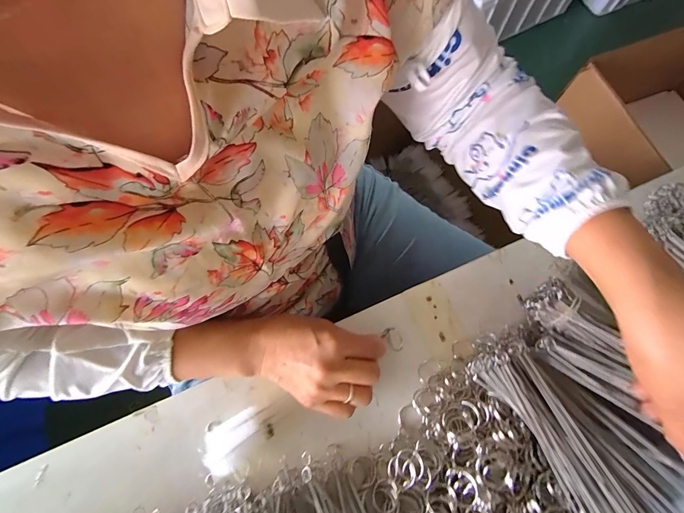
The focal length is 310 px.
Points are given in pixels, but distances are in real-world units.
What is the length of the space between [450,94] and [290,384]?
0.280 m

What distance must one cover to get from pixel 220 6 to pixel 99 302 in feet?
0.549

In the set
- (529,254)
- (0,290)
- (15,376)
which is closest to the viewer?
(0,290)

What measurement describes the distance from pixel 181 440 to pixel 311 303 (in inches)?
7.15

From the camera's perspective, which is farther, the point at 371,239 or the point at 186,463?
the point at 371,239

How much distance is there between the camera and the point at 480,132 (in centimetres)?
26.5

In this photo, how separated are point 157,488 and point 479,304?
357 millimetres

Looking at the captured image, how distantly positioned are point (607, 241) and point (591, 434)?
16.6 centimetres

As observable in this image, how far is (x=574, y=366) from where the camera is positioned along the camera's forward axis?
276mm

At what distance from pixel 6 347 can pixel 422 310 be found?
34.8 centimetres

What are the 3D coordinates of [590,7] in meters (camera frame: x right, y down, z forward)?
(1.173, -1.175, 1.476)

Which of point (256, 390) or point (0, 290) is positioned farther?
point (256, 390)

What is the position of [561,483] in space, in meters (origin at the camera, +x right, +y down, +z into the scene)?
(0.173, 0.179, 0.247)

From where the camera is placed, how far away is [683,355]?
17.2 centimetres

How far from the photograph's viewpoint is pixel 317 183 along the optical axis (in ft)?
0.737

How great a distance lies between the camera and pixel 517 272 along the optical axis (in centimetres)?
34.4

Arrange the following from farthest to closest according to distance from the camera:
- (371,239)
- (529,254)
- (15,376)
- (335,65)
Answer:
(371,239), (529,254), (15,376), (335,65)

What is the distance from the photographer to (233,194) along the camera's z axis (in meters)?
0.185

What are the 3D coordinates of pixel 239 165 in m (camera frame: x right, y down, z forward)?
(-0.060, -0.053, 0.184)

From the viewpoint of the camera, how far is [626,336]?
197mm

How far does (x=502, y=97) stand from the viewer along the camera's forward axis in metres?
0.253

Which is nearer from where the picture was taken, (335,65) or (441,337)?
(335,65)

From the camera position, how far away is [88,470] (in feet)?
0.991
